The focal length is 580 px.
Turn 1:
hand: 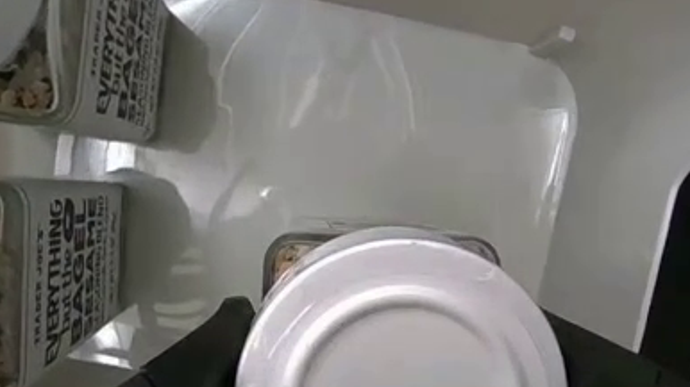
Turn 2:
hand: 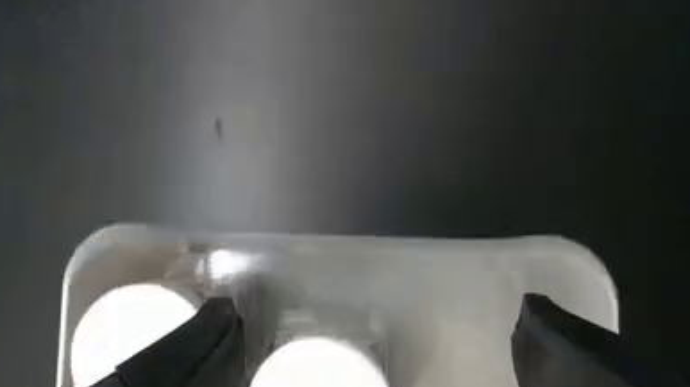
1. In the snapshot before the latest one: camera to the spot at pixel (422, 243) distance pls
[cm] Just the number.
7.8
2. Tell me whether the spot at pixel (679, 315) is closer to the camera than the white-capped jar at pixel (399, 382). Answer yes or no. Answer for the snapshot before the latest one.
no
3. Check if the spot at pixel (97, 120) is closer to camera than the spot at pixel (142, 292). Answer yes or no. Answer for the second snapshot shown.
no
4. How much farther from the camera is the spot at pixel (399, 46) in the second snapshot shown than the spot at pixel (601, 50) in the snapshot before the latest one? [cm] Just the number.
13.0
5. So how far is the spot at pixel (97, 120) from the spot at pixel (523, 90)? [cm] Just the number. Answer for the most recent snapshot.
21.6
